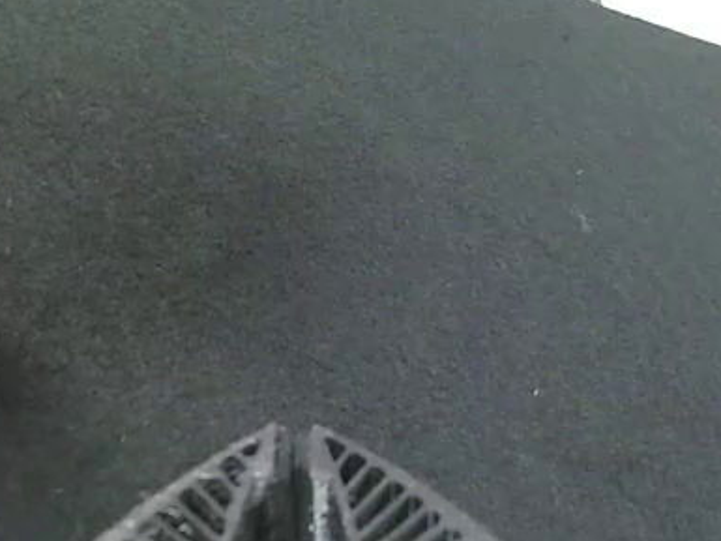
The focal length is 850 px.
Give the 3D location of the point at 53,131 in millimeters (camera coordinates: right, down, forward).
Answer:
(-95, -43, 266)

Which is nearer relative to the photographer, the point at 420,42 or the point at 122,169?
the point at 122,169

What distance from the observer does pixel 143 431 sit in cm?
21.0

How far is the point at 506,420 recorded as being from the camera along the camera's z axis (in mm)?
245

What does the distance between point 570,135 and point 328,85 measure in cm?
10.4

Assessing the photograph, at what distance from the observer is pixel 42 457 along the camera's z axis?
0.20 m

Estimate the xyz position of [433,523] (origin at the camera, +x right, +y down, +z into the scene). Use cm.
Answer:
(0.9, 3.2, 10.6)

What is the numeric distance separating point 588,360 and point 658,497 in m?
0.05

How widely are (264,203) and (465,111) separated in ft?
0.37

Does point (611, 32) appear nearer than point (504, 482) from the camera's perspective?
No

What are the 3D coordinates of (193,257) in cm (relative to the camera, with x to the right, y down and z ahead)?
(-4.9, -0.4, 25.0)

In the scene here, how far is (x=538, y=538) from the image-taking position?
22.2cm

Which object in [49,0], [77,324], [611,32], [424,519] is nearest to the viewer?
[424,519]

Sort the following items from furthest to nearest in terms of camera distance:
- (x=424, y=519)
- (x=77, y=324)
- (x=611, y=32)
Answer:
(x=611, y=32) > (x=77, y=324) > (x=424, y=519)

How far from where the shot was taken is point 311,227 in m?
0.27

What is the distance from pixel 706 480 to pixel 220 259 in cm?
16.0

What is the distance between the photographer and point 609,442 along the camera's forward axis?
0.823ft

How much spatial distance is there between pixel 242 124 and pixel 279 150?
0.02 m

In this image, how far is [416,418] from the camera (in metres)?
0.24

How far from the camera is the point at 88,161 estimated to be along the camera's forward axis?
0.26m

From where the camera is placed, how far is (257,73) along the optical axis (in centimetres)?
31.6

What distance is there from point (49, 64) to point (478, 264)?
0.16 meters

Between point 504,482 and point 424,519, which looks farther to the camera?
point 504,482
